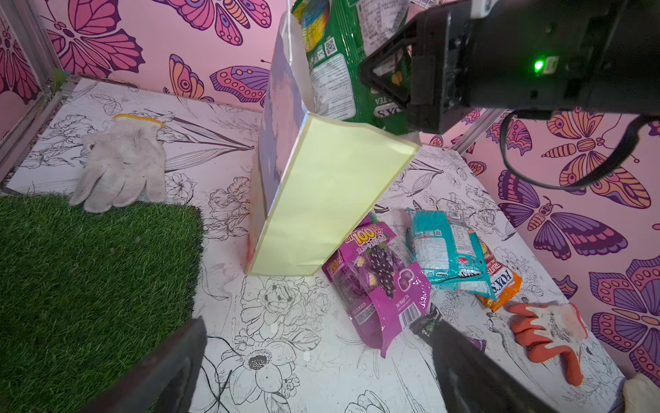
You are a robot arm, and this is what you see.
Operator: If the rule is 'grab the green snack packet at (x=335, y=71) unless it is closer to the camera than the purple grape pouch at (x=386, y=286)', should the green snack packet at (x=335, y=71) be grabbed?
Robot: no
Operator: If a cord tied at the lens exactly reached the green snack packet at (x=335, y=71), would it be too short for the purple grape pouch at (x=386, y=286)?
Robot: yes
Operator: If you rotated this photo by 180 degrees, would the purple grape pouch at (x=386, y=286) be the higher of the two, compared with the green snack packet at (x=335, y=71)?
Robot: yes
